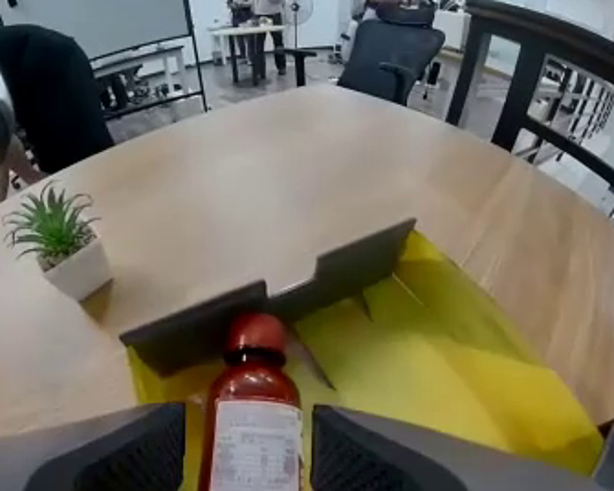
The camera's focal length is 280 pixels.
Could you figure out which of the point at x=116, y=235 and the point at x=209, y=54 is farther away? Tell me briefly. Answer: It's the point at x=209, y=54.
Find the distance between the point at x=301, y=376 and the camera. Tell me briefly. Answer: Around 164 mm.
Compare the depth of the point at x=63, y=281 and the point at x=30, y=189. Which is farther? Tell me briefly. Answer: The point at x=30, y=189 is further.
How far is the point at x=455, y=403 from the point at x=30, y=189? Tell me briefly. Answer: approx 582 mm
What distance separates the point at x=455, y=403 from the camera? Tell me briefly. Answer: Somewhere near 157 mm.
